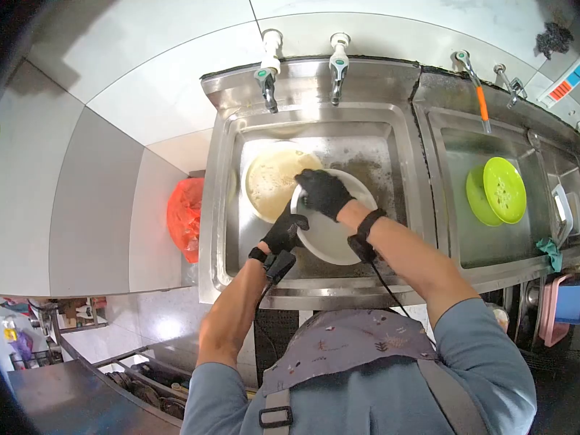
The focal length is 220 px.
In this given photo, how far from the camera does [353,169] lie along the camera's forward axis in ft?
2.082

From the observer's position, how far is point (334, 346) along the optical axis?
274 millimetres

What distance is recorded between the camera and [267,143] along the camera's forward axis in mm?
696

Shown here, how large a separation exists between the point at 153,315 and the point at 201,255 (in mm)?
1665

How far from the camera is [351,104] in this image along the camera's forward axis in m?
0.591

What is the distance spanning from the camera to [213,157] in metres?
0.598

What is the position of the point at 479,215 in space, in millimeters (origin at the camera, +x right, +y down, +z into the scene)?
(609, -11, 528)

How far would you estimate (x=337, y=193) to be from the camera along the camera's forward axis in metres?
0.506

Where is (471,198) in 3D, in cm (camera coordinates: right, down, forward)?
(58.3, -6.8, 54.6)

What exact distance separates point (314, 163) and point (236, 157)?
0.237 m

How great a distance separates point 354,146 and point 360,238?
0.333 m

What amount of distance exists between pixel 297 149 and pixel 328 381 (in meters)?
0.619

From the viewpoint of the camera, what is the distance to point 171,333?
63.40 inches

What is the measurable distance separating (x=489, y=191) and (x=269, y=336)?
1464mm

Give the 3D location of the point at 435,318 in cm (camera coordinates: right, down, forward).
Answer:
(19.5, 13.8, 23.4)

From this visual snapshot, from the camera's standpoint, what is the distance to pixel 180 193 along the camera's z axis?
0.960 metres

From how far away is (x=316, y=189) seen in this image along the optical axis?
1.685ft
